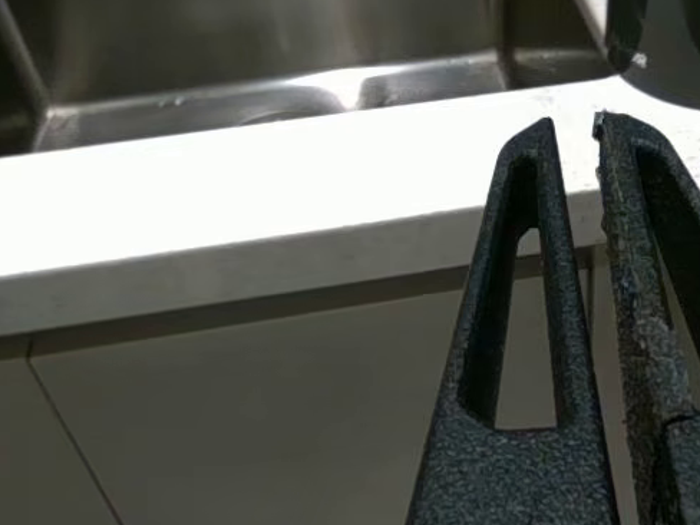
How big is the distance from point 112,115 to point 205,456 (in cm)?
47.1

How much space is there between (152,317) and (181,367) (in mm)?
42

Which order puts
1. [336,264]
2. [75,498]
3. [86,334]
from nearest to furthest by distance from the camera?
[336,264] < [86,334] < [75,498]

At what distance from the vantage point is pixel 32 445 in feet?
1.925

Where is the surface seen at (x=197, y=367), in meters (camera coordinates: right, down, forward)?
(-0.082, 0.058, 0.547)

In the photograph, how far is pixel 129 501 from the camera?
2.065 ft

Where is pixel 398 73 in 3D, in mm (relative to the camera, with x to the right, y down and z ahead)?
(50, -194, 947)

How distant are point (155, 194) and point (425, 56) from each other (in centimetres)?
50.7

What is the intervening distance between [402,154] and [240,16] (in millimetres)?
475

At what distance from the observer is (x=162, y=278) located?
1.581 feet

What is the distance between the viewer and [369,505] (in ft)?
2.146

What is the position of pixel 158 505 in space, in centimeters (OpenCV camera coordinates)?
(-11.8, 15.3, 63.7)

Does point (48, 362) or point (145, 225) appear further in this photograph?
point (48, 362)

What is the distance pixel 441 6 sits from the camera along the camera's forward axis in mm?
908

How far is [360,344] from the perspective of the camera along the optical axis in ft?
1.779

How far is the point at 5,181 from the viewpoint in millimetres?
531

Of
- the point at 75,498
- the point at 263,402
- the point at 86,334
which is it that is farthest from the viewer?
the point at 75,498

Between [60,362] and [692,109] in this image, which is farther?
[60,362]

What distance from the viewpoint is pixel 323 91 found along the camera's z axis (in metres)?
0.947

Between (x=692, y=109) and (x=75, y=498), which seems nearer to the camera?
(x=692, y=109)

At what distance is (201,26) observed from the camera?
92.1cm

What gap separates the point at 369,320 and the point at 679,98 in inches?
8.39

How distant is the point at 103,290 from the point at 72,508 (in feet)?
0.685
